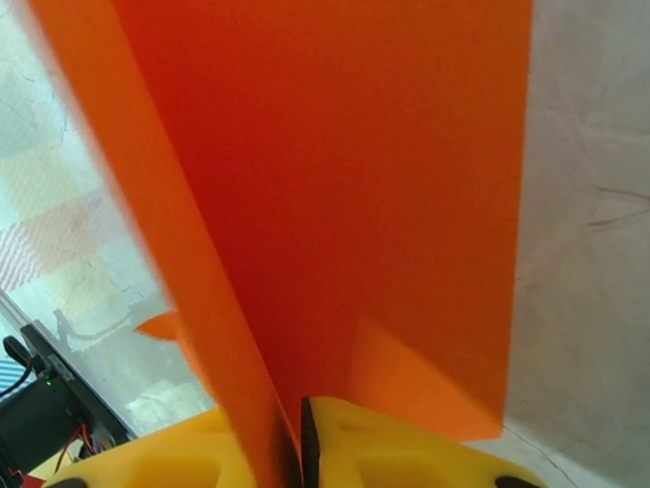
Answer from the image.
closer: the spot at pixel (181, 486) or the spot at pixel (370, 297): spot at pixel (181, 486)
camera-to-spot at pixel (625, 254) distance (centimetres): 7
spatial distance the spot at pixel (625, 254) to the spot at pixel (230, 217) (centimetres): 7
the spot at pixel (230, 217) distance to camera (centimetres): 10
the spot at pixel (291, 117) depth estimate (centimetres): 8
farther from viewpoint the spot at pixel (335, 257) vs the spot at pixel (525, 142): spot at pixel (335, 257)
